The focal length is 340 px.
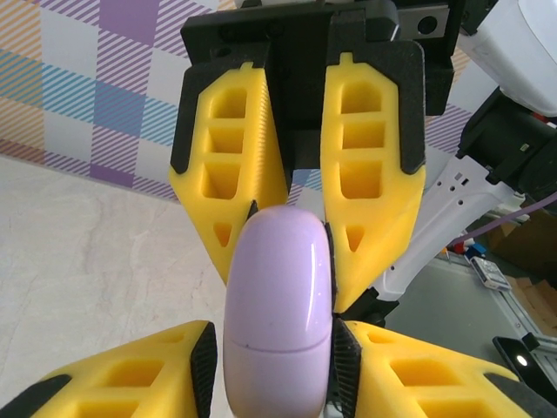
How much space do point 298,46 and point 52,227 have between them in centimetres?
54.6

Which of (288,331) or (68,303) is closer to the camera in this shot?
(288,331)

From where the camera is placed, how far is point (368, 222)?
0.262 feet

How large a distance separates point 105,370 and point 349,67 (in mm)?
91

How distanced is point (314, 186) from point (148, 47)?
1.364 ft

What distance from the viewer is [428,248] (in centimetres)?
40.6

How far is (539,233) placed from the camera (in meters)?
2.87

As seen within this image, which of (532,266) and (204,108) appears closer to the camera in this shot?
(204,108)

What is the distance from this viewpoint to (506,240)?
288.4 centimetres

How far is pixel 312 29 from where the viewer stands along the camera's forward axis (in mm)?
108

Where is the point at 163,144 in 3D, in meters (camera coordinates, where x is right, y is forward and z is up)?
(-0.220, 0.681, 0.132)

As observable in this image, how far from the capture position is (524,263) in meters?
3.01

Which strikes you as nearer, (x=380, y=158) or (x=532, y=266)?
(x=380, y=158)

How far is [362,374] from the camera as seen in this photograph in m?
0.07

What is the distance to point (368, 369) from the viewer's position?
0.06m

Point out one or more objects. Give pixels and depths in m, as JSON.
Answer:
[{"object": "charging case", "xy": [278, 296], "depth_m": 0.064}]

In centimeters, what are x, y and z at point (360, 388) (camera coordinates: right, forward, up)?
(1.7, 6.8, -3.6)

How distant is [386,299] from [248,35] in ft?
1.30
